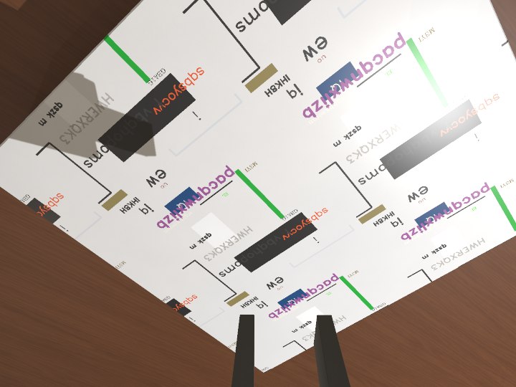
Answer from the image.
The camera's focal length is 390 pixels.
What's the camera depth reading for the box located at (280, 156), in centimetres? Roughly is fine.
22

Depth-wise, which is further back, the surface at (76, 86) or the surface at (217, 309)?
surface at (217, 309)

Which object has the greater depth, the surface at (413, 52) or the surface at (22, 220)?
surface at (22, 220)

